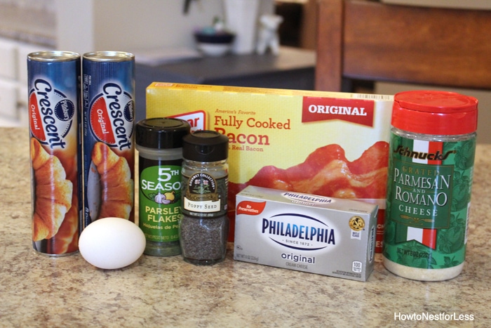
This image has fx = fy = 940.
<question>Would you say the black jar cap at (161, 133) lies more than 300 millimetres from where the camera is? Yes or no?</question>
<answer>yes</answer>
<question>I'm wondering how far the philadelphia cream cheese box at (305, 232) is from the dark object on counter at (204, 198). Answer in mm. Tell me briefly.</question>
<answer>Close to 89 millimetres.</answer>
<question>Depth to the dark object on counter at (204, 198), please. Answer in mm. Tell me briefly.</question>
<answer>It's about 783 millimetres away.</answer>
